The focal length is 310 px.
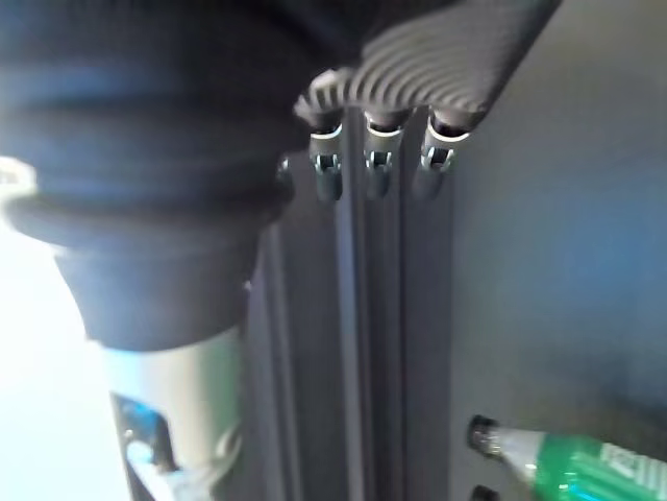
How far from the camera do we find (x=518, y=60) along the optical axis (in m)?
0.071

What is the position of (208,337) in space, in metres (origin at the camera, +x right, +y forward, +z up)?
(-0.023, 0.064, -0.015)

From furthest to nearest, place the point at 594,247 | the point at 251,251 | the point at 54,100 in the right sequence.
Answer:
the point at 594,247 → the point at 251,251 → the point at 54,100

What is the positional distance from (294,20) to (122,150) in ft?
0.101

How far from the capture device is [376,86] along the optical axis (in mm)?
74

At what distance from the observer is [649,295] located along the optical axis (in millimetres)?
257

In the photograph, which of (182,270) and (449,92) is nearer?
(182,270)

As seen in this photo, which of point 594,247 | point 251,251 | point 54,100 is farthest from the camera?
point 594,247

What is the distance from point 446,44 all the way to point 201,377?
8.4 cm

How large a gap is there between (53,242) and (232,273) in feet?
0.091

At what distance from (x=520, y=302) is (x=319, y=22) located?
0.352 metres

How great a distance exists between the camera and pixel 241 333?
0.236 ft

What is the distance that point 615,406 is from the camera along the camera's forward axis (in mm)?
284

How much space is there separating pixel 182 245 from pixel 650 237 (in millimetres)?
348

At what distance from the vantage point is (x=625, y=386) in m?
0.277

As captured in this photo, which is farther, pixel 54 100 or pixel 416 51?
pixel 416 51

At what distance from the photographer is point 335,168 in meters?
0.154

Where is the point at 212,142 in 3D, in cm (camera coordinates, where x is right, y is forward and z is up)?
(-1.7, 4.7, 1.8)

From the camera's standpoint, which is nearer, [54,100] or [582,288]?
[54,100]

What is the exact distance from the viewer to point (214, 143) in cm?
4.7

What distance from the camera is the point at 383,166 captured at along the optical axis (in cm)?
16.2

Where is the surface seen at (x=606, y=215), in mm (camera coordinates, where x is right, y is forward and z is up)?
(239, 268, 40)

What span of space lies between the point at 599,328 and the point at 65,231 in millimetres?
377
